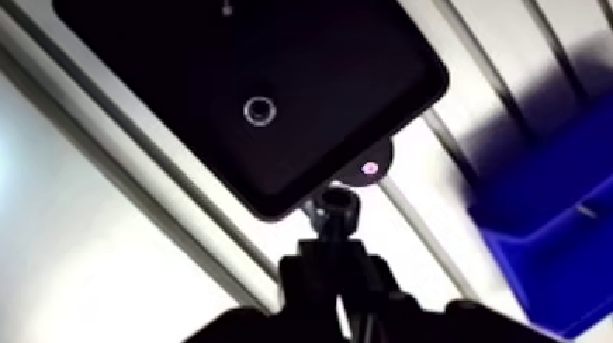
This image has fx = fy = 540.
- proximity winner the bolt at pixel 339,208 vs the black tray at pixel 204,63: The bolt
- proximity winner the point at 13,69 vs the point at 179,236: The point at 13,69
- proximity winner the point at 352,205 vs the point at 317,75: The point at 352,205
- the point at 173,146 depth: 34 centimetres
- direct distance the point at 173,146–the black tray at pixel 204,63: 6 centimetres
- Euclidean distance the bolt at pixel 339,208 to the point at 179,236: 21 centimetres
- the point at 187,179 distance from the point at 13,69: 14 centimetres
- the point at 187,179 camera distance: 35 centimetres
